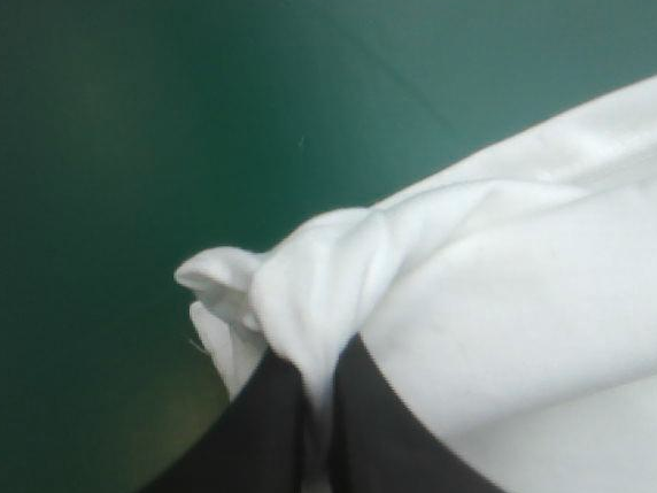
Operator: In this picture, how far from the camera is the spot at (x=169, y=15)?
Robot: 0.186 m
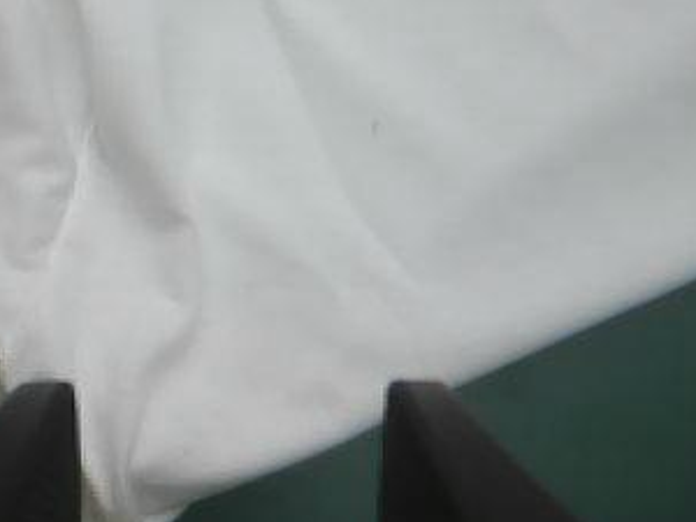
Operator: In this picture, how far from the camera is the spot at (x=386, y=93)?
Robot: 0.350 m
